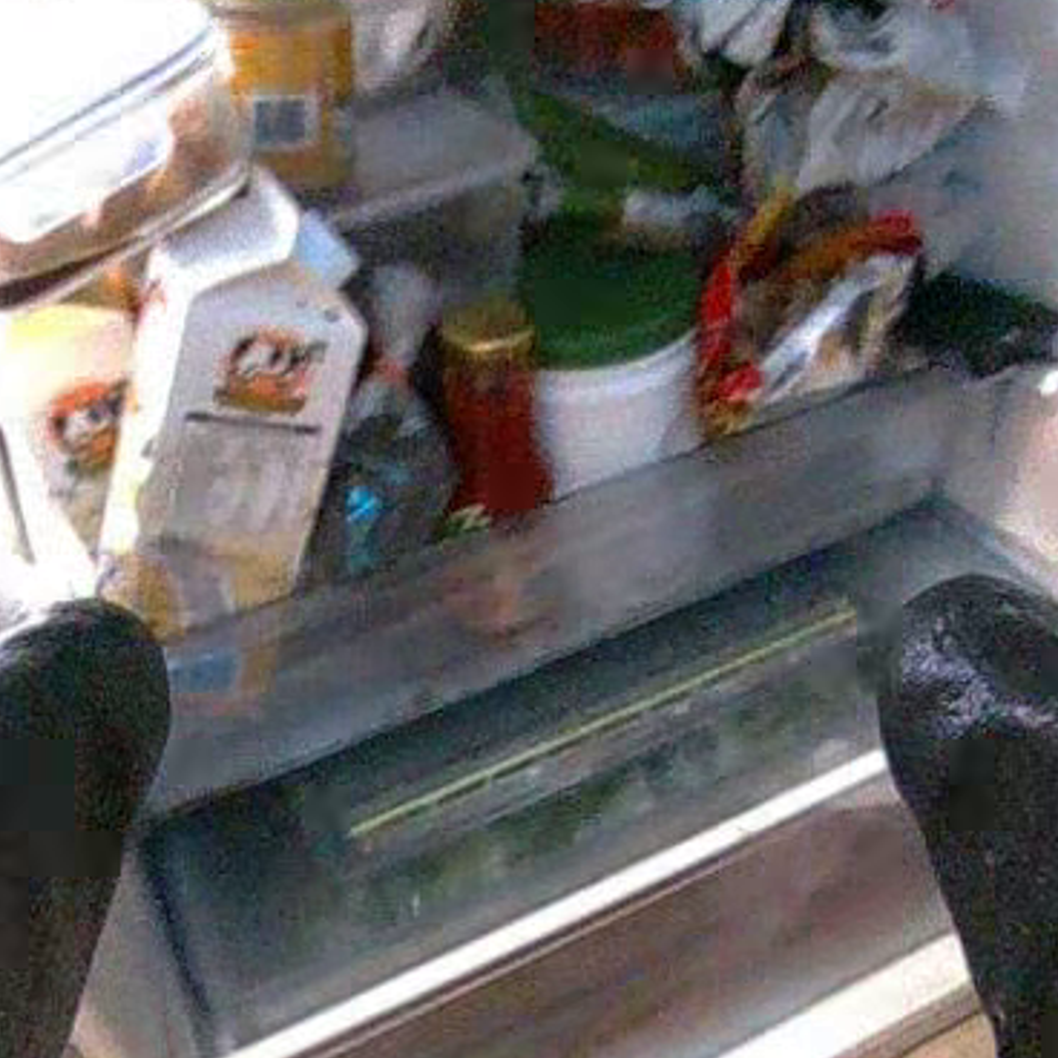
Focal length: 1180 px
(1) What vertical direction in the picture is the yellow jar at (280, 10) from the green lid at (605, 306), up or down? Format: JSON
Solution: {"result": "up"}
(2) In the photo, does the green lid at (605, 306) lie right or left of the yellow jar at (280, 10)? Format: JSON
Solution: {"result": "right"}
